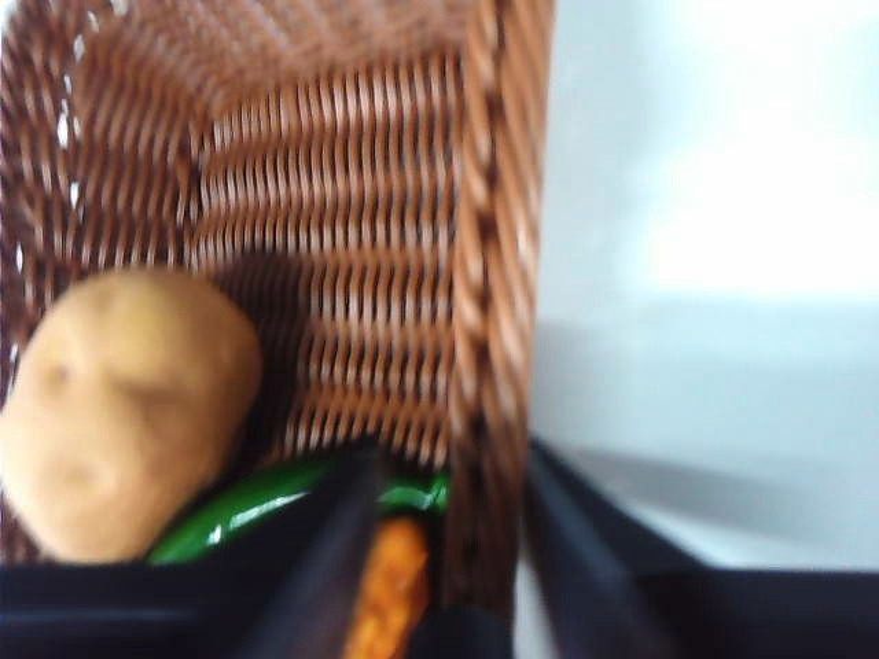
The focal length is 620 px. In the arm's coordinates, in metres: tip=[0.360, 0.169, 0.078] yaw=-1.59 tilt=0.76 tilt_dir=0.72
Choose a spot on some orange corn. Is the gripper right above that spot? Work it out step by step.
Orange corn: pixel (392, 592)
Going straight down, the gripper lands at: (455, 476)
Gap right in the picture ≈ -0.027 m
Gap up in the picture ≈ -0.030 m
Picture right, in the arm's axes = (cos(yaw), sin(yaw)) = (cos(-1.59), sin(-1.59)) = (-0.019, -1.000)
Picture up, in the arm's axes = (-sin(yaw), cos(yaw)) = (1.000, -0.019)
Move = gap right · picture right + gap up · picture up = -0.027 · (-0.019, -1.000) + (-0.030) · (1.000, -0.019) = (-0.029, 0.028) m
Goal = tip + move = (0.360, 0.169) + (-0.029, 0.028) = (0.331, 0.197) m
Length of the move = √((-0.029)² + 0.028²) = 0.040 m
Lined up (within 0.02 m)? 0.040 ≥ 0.02, so no
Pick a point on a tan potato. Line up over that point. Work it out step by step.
Tan potato: pixel (125, 413)
Going straight down, the gripper lands at: (455, 476)
Gap right in the picture ≈ -0.097 m
Gap up in the picture ≈ 0.012 m
Picture right, in the arm's axes = (cos(yaw), sin(yaw)) = (cos(-1.59), sin(-1.59)) = (-0.019, -1.000)
Picture up, in the arm's axes = (-sin(yaw), cos(yaw)) = (1.000, -0.019)
Move = gap right · picture right + gap up · picture up = -0.097 · (-0.019, -1.000) + 0.012 · (1.000, -0.019) = (0.014, 0.097) m
Goal = tip + move = (0.360, 0.169) + (0.014, 0.097) = (0.374, 0.266) m
Length of the move = √(0.014² + 0.097²) = 0.098 m
Lined up before the move (within 0.02 m)? 0.098 ≥ 0.02, so no
